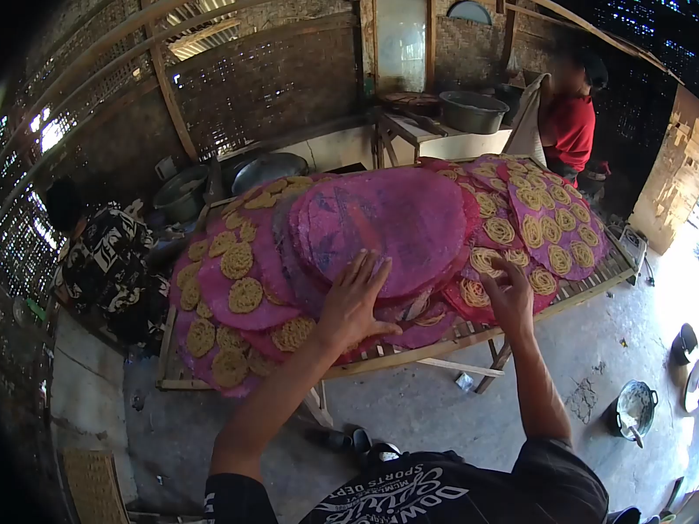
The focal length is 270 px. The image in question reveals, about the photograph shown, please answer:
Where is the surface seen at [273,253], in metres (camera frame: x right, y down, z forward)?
(-0.151, -0.017, 0.520)

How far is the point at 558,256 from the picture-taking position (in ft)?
1.571

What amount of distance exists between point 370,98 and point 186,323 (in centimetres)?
164.2

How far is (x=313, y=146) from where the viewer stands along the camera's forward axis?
163.9 cm

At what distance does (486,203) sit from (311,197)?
0.405 m

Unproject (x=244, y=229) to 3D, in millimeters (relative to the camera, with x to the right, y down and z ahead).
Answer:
(-241, -73, 576)

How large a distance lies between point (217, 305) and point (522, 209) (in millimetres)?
702

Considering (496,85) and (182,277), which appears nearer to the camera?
(182,277)

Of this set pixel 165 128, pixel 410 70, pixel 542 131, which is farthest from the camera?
pixel 410 70

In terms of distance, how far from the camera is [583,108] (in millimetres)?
618

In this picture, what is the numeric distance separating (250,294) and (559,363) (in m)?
1.587

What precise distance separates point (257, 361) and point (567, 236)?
2.464 ft

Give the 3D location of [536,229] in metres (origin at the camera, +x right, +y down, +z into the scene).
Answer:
(0.430, -0.076, 0.506)

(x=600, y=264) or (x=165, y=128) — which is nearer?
(x=600, y=264)

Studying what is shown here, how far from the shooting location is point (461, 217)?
1.657ft

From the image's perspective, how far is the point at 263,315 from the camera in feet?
1.554

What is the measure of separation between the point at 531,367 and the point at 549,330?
4.359 feet

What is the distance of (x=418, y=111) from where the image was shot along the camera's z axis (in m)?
1.250

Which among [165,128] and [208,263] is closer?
[208,263]

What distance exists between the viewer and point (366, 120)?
1.586m

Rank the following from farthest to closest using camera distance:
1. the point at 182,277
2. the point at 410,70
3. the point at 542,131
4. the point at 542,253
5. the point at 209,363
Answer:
the point at 410,70, the point at 542,131, the point at 182,277, the point at 542,253, the point at 209,363

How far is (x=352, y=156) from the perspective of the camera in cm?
176.3

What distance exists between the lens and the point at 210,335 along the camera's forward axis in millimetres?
465
